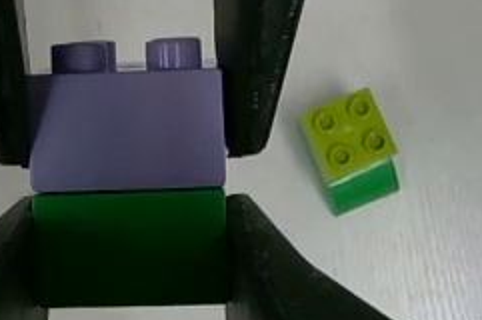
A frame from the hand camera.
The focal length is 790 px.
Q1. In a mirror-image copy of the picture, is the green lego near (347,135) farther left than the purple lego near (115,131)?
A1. yes

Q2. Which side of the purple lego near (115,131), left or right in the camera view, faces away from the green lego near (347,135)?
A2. left

